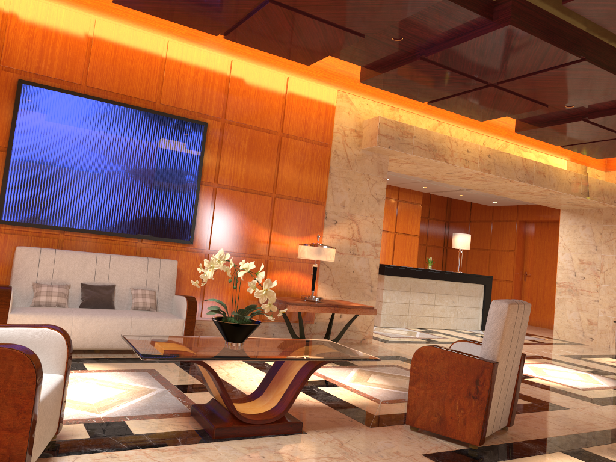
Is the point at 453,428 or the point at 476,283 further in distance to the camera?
the point at 476,283

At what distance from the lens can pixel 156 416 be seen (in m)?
3.41

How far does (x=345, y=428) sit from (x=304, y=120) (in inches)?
174

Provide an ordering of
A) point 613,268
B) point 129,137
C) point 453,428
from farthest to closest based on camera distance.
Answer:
point 613,268
point 129,137
point 453,428

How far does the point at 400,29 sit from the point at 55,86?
3.56 metres

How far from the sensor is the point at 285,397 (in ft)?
11.2

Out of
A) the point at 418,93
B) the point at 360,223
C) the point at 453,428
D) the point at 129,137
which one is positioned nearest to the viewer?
the point at 453,428

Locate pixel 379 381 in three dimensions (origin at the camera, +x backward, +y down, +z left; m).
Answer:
(-5.16, 1.66, -0.69)

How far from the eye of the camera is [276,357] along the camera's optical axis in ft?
10.6

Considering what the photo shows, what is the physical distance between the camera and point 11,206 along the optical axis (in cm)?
525

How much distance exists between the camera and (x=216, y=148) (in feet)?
21.1

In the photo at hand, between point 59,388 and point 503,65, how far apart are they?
4.91 metres

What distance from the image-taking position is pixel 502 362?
3.51 metres

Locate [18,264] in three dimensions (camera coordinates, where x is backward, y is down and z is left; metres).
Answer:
(-5.08, 0.52, 2.76)

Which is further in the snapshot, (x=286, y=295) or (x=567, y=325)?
(x=567, y=325)

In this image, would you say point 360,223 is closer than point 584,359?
Yes

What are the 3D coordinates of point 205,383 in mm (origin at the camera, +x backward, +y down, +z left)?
(-3532, 1152, 680)

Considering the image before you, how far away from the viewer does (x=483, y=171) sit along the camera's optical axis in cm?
842

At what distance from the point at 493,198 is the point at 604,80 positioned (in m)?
6.98

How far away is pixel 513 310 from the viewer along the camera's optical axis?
11.5 feet

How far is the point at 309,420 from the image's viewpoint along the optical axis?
367cm

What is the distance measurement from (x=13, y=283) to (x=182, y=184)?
6.54 ft

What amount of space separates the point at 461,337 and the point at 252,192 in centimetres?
513
